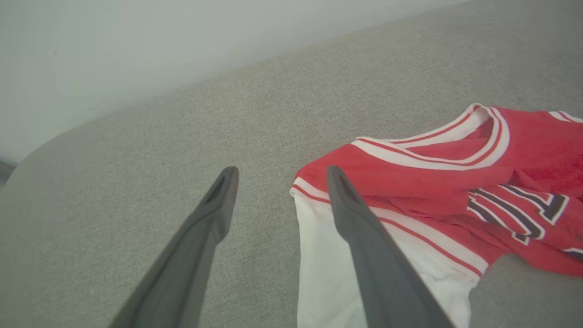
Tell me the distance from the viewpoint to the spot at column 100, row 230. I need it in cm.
23.0 cm
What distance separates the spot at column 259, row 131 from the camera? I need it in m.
0.273 m
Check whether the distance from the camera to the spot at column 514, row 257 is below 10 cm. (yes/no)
no
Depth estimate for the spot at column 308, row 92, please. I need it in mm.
302 mm
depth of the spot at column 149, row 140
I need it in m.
0.293 m
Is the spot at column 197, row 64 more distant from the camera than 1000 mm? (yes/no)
no
